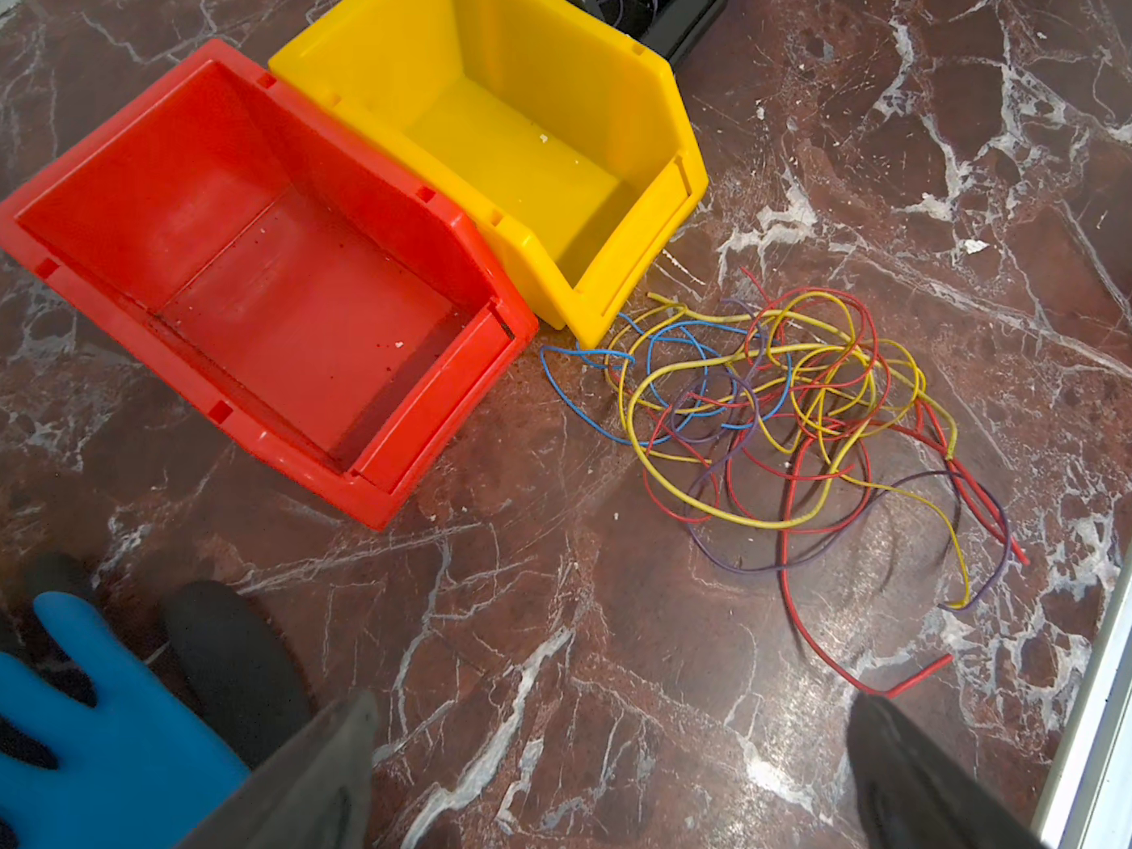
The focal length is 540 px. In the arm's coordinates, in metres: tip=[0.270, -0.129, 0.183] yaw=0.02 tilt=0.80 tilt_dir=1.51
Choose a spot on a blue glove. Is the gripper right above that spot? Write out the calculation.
Blue glove: pixel (86, 726)
Going straight down, the gripper lands at: (579, 656)
Error right in the image ≈ -0.191 m
Error up in the image ≈ -0.020 m
Image right, in the arm's axes = (cos(yaw), sin(yaw)) = (cos(0.02), sin(0.02)) = (1.000, 0.020)
Image up, in the arm's axes = (-sin(yaw), cos(yaw)) = (-0.020, 1.000)
Move = error right × image right + error up × image up = -0.191 × (1.000, 0.020) + (-0.020) × (-0.020, 1.000) = (-0.191, -0.024) m
New position = tip + move = (0.270, -0.129) + (-0.191, -0.024) = (0.079, -0.153) m
Length of the move = √((-0.191)² + (-0.024)²) = 0.193 m
Lined up (within 0.02 m)? 0.193 ≥ 0.02, so no
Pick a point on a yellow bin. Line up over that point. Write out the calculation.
Yellow bin: pixel (548, 145)
Going straight down, the gripper lands at: (579, 656)
Error right in the image ≈ -0.022 m
Error up in the image ≈ 0.276 m
Image right, in the arm's axes = (cos(yaw), sin(yaw)) = (cos(0.02), sin(0.02)) = (1.000, 0.020)
Image up, in the arm's axes = (-sin(yaw), cos(yaw)) = (-0.020, 1.000)
Move = error right × image right + error up × image up = -0.022 × (1.000, 0.020) + 0.276 × (-0.020, 1.000) = (-0.028, 0.276) m
New position = tip + move = (0.270, -0.129) + (-0.028, 0.276) = (0.242, 0.147) m
Length of the move = √((-0.028)² + 0.276²) = 0.277 m
Lined up before the move (within 0.02 m)? 0.277 ≥ 0.02, so no
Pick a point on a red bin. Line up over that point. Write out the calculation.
Red bin: pixel (271, 270)
Going straight down, the gripper lands at: (579, 656)
Error right in the image ≈ -0.170 m
Error up in the image ≈ 0.184 m
Image right, in the arm's axes = (cos(yaw), sin(yaw)) = (cos(0.02), sin(0.02)) = (1.000, 0.020)
Image up, in the arm's axes = (-sin(yaw), cos(yaw)) = (-0.020, 1.000)
Move = error right × image right + error up × image up = -0.170 × (1.000, 0.020) + 0.184 × (-0.020, 1.000) = (-0.174, 0.181) m
New position = tip + move = (0.270, -0.129) + (-0.174, 0.181) = (0.096, 0.052) m
Length of the move = √((-0.174)² + 0.181²) = 0.251 m
Lined up before the move (within 0.02 m)? 0.251 ≥ 0.02, so no
